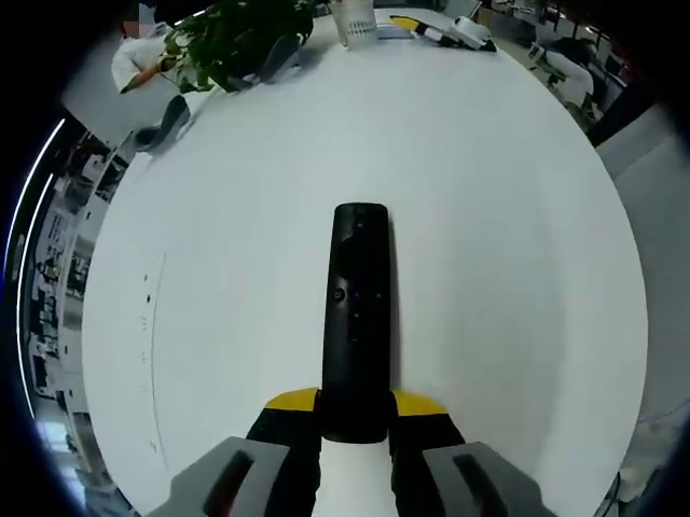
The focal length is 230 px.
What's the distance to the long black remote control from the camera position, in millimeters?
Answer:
106
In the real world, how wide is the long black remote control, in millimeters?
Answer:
35
